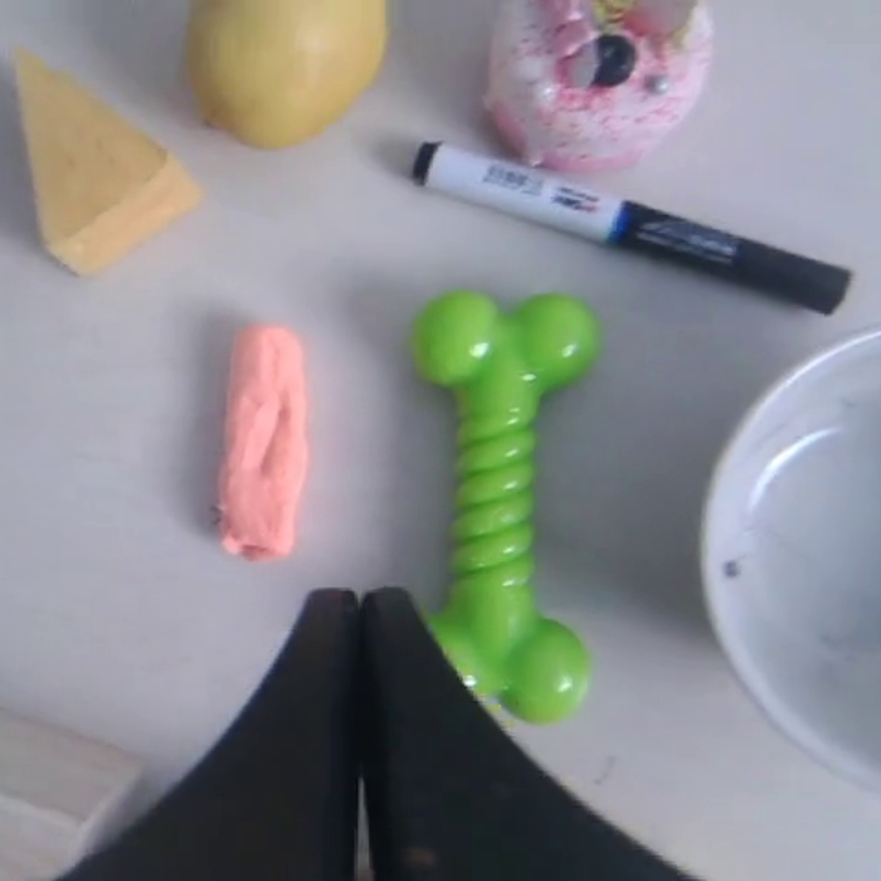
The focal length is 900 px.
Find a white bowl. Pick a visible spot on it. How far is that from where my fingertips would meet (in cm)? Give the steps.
Where the fingertips would meet: pixel (362, 659), depth: about 12.0 cm
White bowl: pixel (821, 542), depth: about 28.4 cm
Ahead = object depth - fingertip depth = 28.4 - 12.0 = 16.4 cm
Right of the fingertips: about 14.5 cm
Down from the fingertips: about 0.9 cm
Total distance = sqrt(ahead^2 + right^2 + down^2) = sqrt(16.4^2 + 14.5^2 + 0.9^2) = 21.9 cm
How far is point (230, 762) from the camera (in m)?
0.077
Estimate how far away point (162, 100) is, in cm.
32.6
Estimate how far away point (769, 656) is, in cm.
27.3
